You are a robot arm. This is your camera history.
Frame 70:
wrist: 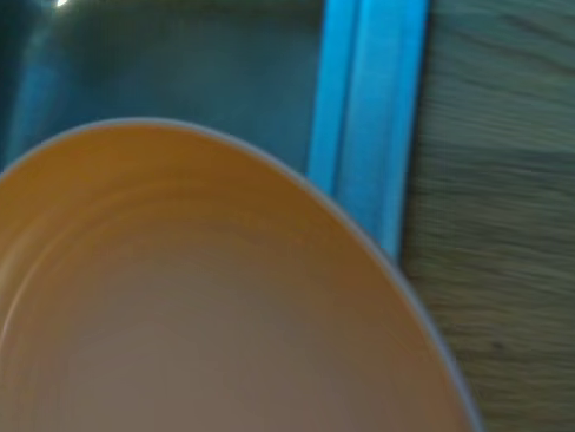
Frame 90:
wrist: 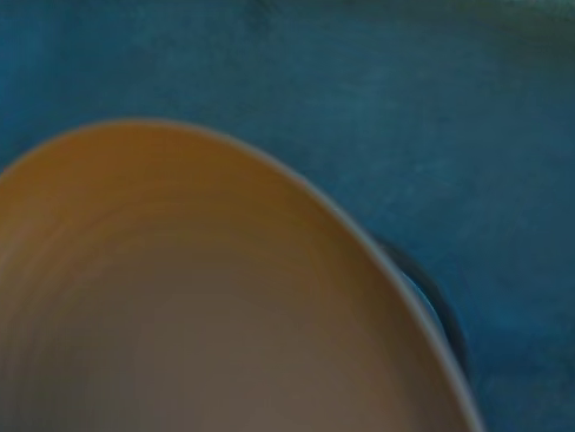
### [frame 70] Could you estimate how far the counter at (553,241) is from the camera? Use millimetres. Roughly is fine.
About 255 millimeters

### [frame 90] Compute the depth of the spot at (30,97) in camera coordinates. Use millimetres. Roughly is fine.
About 281 millimeters

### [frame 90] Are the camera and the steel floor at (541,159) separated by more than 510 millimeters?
No

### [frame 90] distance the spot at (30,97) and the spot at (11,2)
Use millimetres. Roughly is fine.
About 38 millimeters

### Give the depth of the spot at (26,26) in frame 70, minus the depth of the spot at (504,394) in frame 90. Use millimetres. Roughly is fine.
113 millimeters

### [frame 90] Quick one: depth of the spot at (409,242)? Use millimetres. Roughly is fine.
About 250 millimeters

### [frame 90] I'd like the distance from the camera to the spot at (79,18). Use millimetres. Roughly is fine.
About 280 millimeters

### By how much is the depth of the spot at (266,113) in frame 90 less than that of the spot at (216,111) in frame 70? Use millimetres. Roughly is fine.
54 millimeters

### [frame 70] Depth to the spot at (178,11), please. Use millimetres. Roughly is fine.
About 330 millimeters

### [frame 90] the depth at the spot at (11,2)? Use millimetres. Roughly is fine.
About 285 millimeters

